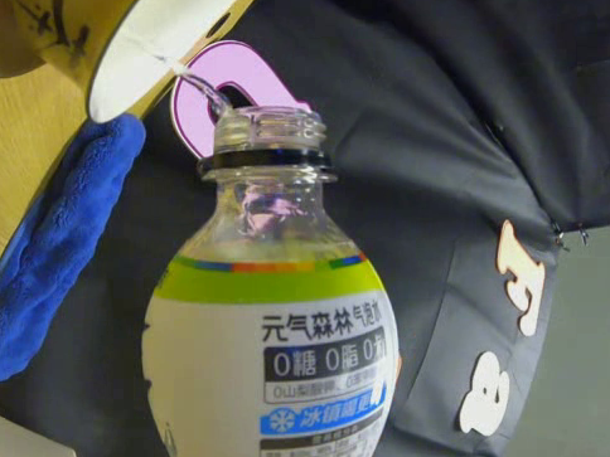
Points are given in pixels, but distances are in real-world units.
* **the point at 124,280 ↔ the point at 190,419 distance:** 60.6 cm
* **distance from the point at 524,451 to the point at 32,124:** 218.9 cm
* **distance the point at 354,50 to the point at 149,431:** 101.6 cm
